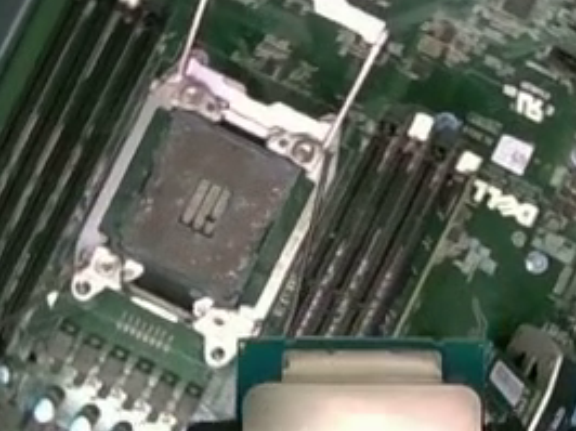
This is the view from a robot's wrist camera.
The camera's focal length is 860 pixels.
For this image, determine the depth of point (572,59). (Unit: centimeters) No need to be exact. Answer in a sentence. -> It's about 31 centimeters away.
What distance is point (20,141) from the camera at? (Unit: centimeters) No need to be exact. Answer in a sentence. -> I'd estimate 32 centimeters.
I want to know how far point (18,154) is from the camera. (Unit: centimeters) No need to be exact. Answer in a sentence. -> That's 32 centimeters.
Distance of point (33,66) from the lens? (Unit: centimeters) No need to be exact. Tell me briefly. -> Somewhere near 32 centimeters.
